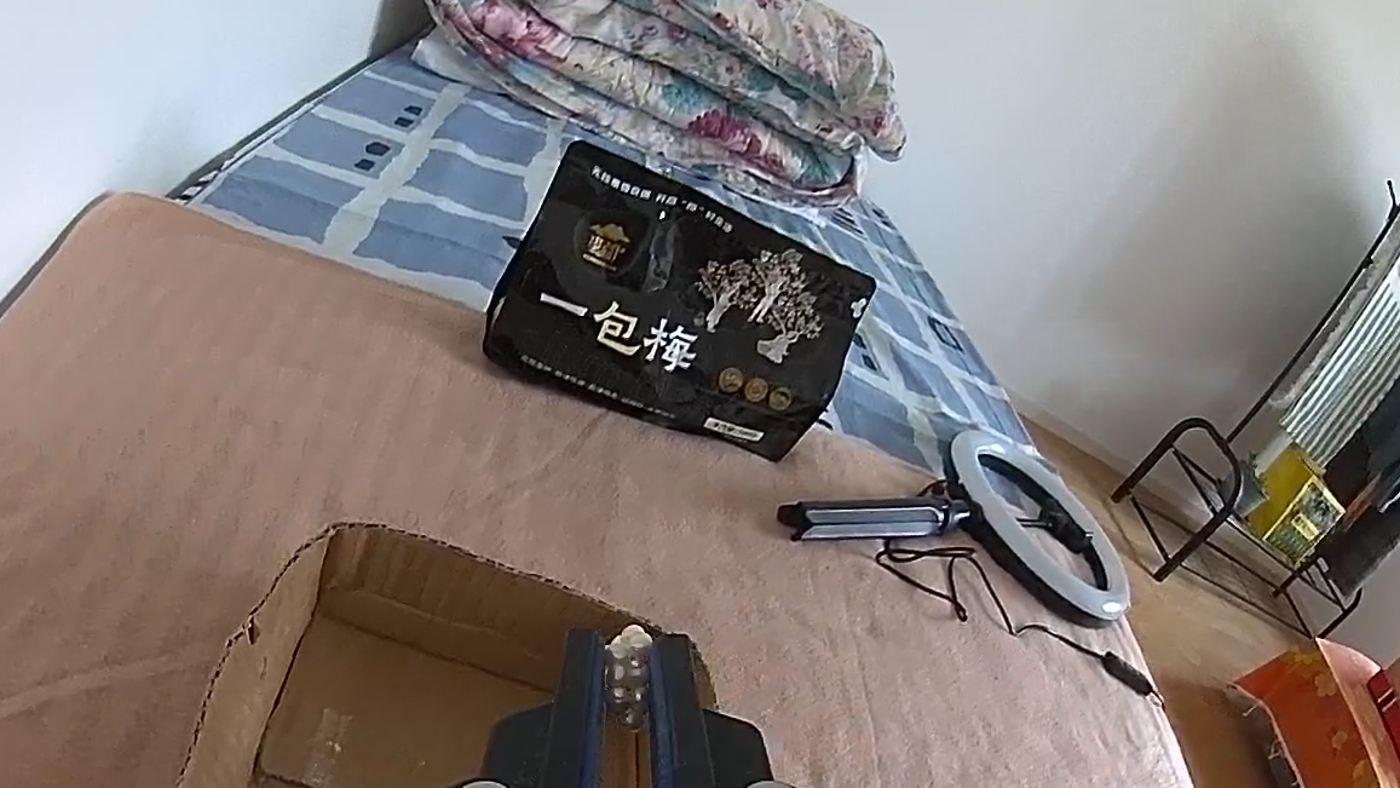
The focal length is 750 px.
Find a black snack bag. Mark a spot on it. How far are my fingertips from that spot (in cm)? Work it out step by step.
Where the fingertips would meet: pixel (620, 658), depth ≈ 13.1 cm
Black snack bag: pixel (641, 293), depth ≈ 46.3 cm
Forward = object depth - fingertip depth = 46.3 - 13.1 = 33.2 cm
Right of the fingertips ≈ 1.3 cm
Down from the fingertips ≈ -14.2 cm
Distance = sqrt(forward^2 + right^2 + down^2) = sqrt(33.2^2 + 1.3^2 + (-14.2)^2) = 36.1 cm
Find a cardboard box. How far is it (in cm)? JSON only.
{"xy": [366, 682], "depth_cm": 28.5}
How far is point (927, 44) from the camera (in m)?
1.31
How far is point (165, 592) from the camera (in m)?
0.27
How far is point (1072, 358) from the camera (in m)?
1.81
